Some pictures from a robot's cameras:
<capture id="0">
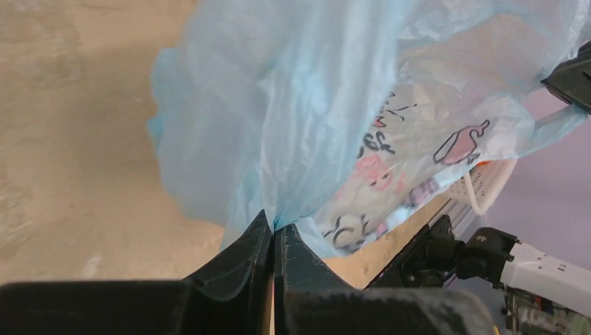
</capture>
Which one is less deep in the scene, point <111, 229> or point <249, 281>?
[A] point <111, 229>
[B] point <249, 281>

B

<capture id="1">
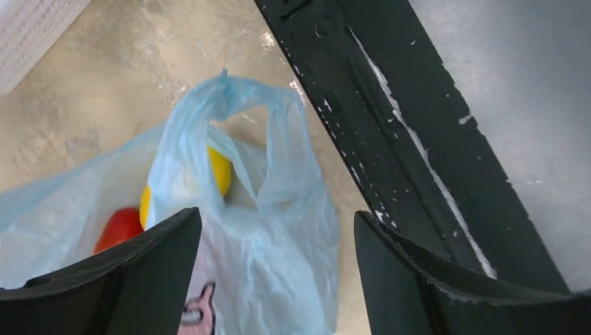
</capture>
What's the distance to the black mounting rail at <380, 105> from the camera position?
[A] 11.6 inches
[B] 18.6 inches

A

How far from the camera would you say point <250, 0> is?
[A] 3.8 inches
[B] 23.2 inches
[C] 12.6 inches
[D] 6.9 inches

C

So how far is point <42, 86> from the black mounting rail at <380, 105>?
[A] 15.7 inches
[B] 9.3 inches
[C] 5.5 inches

A

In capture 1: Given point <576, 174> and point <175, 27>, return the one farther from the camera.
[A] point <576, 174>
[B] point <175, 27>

B

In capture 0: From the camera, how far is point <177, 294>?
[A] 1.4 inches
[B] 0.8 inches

A

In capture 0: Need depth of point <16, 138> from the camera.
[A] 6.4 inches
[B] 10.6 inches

B

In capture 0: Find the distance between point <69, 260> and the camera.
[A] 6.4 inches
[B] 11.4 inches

B

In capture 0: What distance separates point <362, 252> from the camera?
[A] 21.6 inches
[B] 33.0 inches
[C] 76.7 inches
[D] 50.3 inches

A

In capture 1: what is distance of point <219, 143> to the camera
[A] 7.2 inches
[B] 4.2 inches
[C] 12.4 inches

C

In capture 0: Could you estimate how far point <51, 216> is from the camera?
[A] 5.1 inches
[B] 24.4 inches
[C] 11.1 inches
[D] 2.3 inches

C

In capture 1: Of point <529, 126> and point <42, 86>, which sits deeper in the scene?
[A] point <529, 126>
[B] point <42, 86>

B

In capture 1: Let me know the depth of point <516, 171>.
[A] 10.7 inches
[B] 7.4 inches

A

